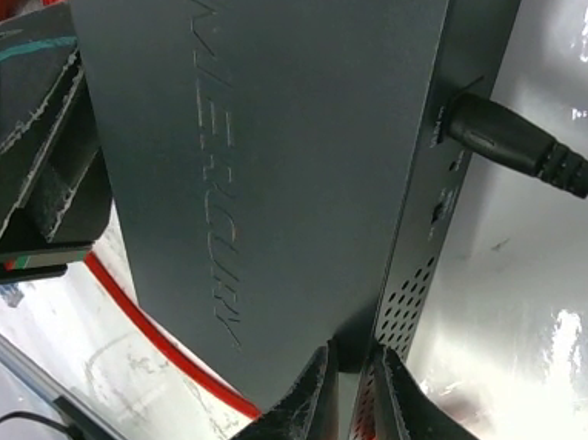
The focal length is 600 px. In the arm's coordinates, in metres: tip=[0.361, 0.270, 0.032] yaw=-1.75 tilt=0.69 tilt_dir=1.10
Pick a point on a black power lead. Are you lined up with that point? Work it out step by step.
Black power lead: at (494, 133)
Spot straight below the gripper: (355, 360)
Gap right in the image ≈ 0.026 m
Gap up in the image ≈ 0.066 m
Image right, in the arm's axes = (cos(yaw), sin(yaw)) = (cos(-1.75), sin(-1.75)) = (-0.178, -0.984)
Image up, in the arm's axes = (-sin(yaw), cos(yaw)) = (0.984, -0.178)
Move = gap right * image right + gap up * image up = 0.026 * (-0.178, -0.984) + 0.066 * (0.984, -0.178) = (0.060, -0.037) m
Target = tip + move = (0.361, 0.270) + (0.060, -0.037) = (0.421, 0.233) m
Distance to move = sqrt(0.060^2 + (-0.037)^2) = 0.070 m
Lined up (within 0.02 m)? 0.070 >= 0.02, so no
